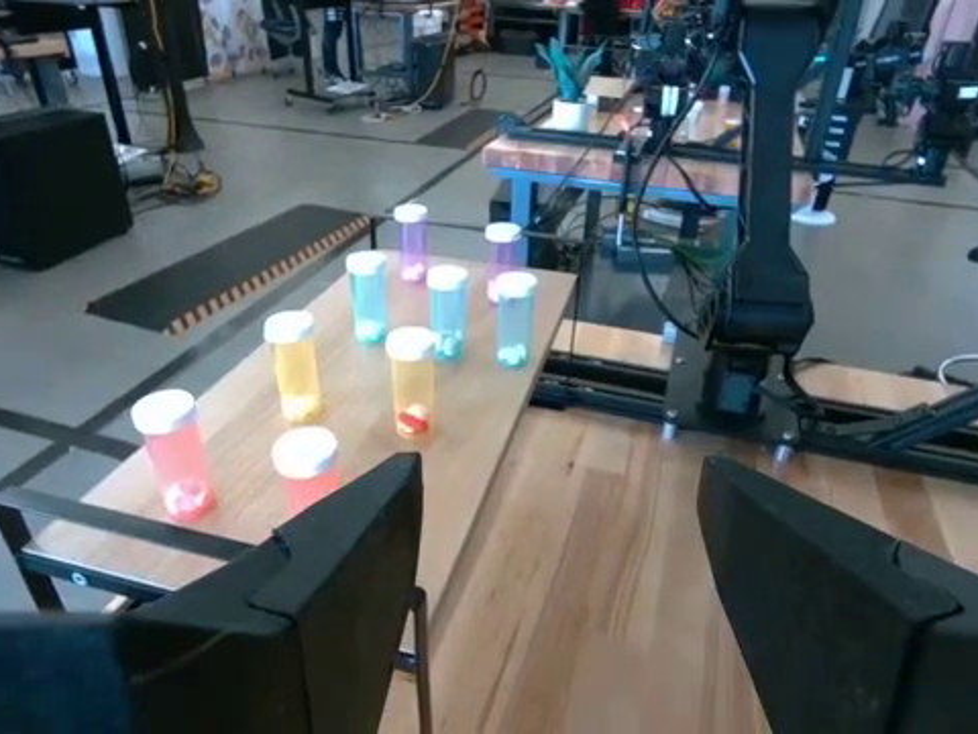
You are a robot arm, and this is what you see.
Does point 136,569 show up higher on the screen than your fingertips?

No.

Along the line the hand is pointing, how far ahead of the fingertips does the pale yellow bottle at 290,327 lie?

26.9 cm.

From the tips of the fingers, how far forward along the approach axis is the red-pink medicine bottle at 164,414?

17.7 cm more.

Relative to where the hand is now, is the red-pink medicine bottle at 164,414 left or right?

Hmm, left.

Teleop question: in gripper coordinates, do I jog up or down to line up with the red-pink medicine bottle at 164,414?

Move the gripper down.

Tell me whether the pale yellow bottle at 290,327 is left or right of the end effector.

It's left for the pale yellow bottle at 290,327.

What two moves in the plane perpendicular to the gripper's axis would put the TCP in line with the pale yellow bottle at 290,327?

Shift 14.0 cm left and 5.0 cm down.

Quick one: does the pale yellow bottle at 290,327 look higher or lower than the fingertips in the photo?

The pale yellow bottle at 290,327 is higher in the photo.

